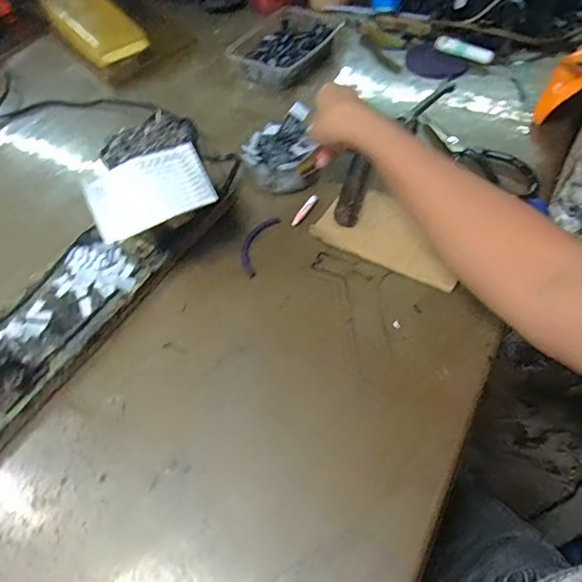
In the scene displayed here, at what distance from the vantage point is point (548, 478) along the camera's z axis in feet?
2.483

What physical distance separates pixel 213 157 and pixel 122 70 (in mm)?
281

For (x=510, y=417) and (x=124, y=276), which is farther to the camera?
(x=510, y=417)

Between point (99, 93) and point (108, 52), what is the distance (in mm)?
77

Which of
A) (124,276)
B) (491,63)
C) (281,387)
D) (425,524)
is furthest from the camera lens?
(491,63)

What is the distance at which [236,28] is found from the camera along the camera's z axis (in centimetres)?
89.5

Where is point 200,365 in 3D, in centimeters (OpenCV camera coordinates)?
(-8.3, 6.8, 43.7)

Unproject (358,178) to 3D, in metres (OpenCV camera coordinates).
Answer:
(0.076, -0.128, 0.539)

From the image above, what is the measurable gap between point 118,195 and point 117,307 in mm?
109

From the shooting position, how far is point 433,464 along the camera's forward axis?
37.3 centimetres

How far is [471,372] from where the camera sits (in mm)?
408

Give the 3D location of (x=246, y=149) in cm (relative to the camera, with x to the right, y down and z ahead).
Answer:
(-5.1, -16.3, 55.1)

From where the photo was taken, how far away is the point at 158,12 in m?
0.921

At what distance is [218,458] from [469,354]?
0.761ft

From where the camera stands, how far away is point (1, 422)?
394mm

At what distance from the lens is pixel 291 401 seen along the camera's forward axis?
41.5 centimetres

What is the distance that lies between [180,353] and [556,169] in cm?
53.3

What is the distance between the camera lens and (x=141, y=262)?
486 millimetres

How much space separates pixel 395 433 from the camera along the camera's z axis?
1.283ft

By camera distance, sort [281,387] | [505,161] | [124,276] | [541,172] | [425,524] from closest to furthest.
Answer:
[425,524] → [281,387] → [124,276] → [505,161] → [541,172]

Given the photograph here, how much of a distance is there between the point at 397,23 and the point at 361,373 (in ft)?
2.058

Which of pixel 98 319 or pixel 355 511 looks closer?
pixel 355 511
